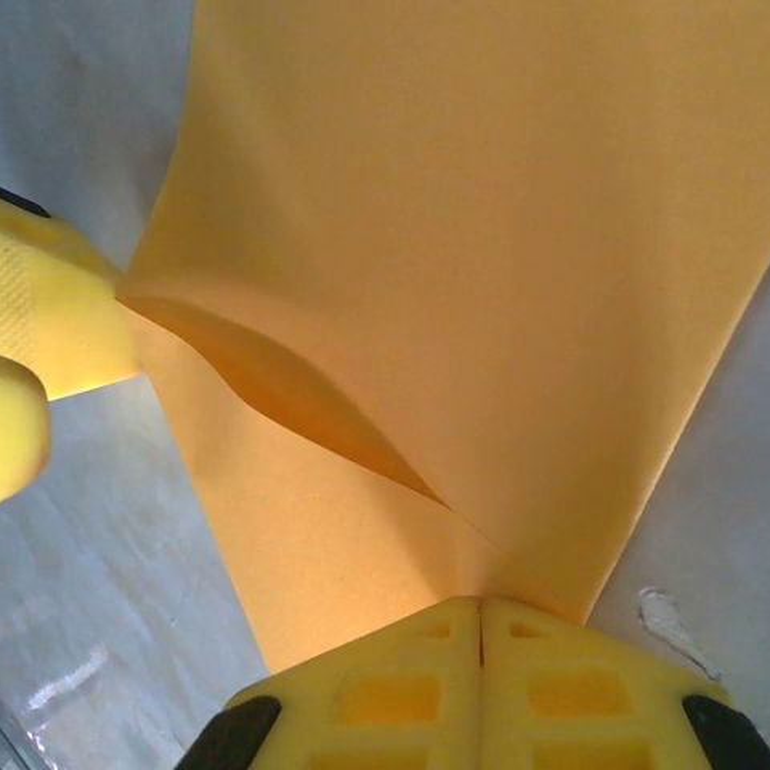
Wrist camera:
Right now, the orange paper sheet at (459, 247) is 6 centimeters from the gripper tips.
